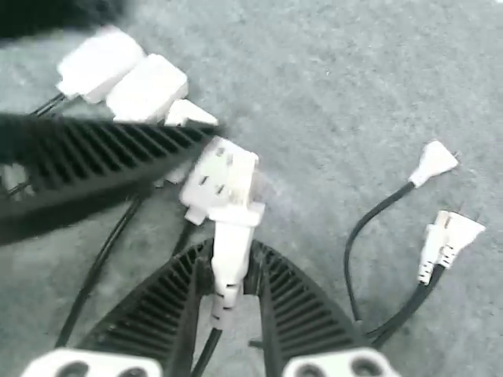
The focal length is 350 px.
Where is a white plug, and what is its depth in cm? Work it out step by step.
Pixel: (91, 70)
Opposite edges: (66, 96), (126, 34)
Apparent span = √((126 − 66)² + (96 − 34)²) = 86 px
Real span ≈ 5.6 cm
Distance from the camera = focal length × real span ÷ apparent span = 350 × 5.6 ÷ 86 = 22.8 cm
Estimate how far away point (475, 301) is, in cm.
24.4
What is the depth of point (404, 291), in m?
0.238
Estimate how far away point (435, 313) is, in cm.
23.8
